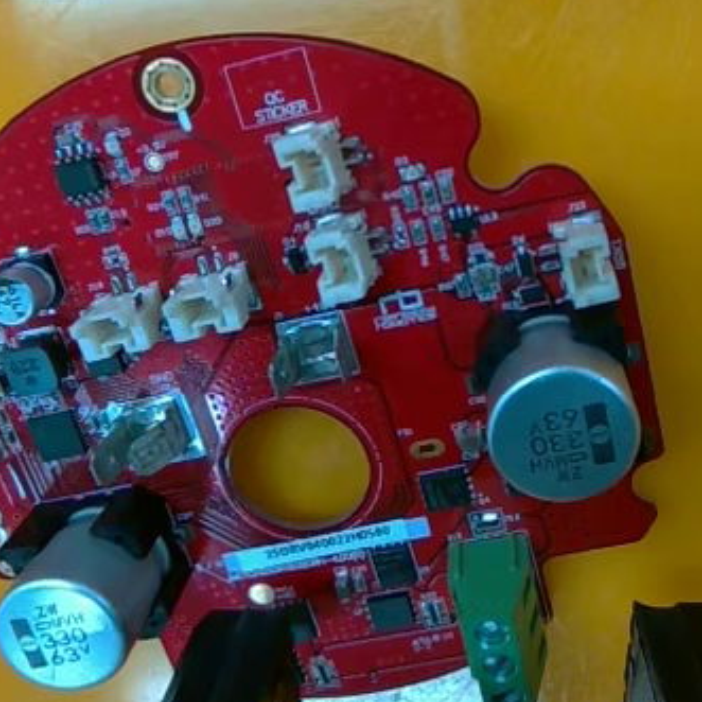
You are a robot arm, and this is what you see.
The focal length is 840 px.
straight-line distance the grey cylinder @ x=552, y=412 to the white strip @ x=306, y=552: 43 millimetres
camera-to-grey cylinder @ x=552, y=412 distance: 89 millimetres
depth reading for the circuit board: 97 millimetres
the grey cylinder @ x=552, y=412 aperture needed: 16 millimetres
the white strip @ x=306, y=552 distance from viewpoint: 109 millimetres
